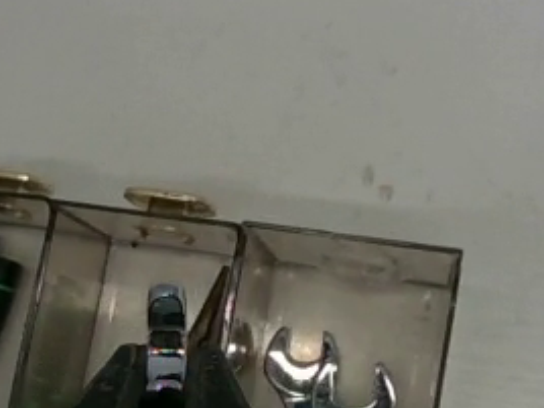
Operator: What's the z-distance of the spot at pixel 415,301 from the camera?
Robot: 32.7cm
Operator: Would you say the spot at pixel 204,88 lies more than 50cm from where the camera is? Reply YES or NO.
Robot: NO
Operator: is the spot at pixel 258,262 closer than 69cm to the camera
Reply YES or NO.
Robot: YES
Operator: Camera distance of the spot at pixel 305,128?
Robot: 35.9cm
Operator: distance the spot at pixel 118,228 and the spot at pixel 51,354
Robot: 6.1cm
